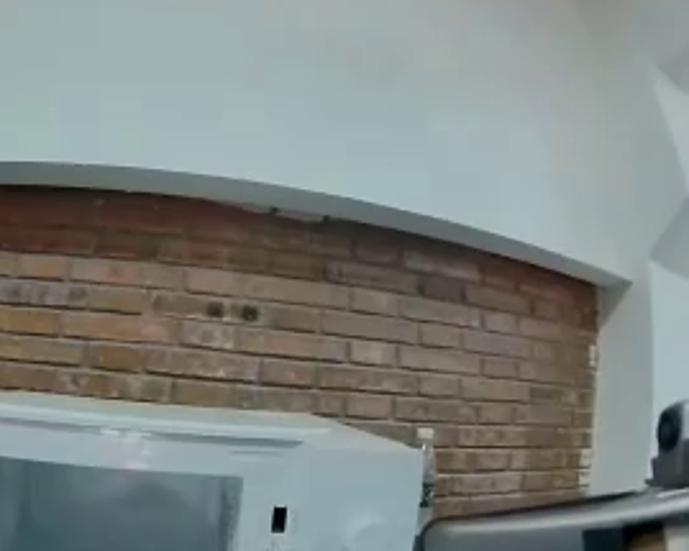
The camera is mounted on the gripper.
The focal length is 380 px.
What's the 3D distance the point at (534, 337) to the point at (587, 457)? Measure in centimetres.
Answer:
Roughly 43.9 cm.
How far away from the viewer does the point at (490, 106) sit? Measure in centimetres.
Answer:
Roughly 100.5 cm.
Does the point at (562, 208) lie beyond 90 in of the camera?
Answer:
No.
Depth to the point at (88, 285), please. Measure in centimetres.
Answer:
Roughly 67.9 cm.
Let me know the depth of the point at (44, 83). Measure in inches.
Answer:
Roughly 25.1 in.
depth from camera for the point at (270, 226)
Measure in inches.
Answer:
Roughly 33.4 in.
